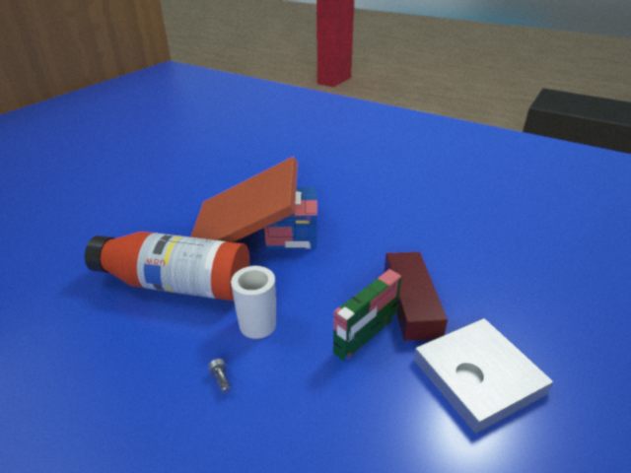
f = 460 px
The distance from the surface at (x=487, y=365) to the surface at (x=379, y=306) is 7.9 centimeters.
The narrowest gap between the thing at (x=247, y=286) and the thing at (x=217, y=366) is 3.0 centimeters.
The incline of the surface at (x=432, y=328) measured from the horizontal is 90°.
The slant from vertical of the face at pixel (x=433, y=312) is 90°.
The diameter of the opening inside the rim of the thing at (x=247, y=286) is 2.1 centimeters.
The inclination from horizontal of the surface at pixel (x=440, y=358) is 0°.
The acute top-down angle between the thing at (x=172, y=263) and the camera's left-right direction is 12°.
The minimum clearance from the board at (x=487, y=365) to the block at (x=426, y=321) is 0.5 centimeters.
